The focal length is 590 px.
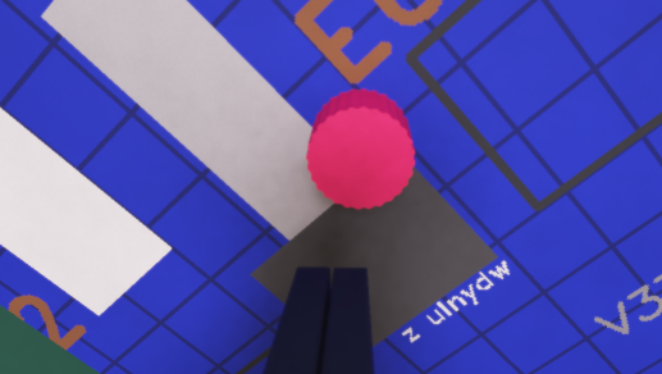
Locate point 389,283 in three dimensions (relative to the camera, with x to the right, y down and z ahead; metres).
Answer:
(0.025, 0.041, 0.244)

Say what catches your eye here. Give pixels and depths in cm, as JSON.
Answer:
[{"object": "cap", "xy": [360, 149], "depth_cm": 19.6}]

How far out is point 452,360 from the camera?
10.20 inches

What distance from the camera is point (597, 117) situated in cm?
21.1

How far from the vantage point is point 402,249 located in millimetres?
237

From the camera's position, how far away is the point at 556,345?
0.253m

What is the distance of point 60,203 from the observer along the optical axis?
0.776 feet

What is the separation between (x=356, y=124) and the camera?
19.3cm

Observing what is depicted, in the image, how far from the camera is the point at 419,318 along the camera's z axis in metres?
0.251

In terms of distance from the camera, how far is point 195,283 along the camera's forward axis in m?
0.249

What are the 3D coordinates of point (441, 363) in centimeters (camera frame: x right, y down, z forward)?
(5.0, 8.1, 26.0)
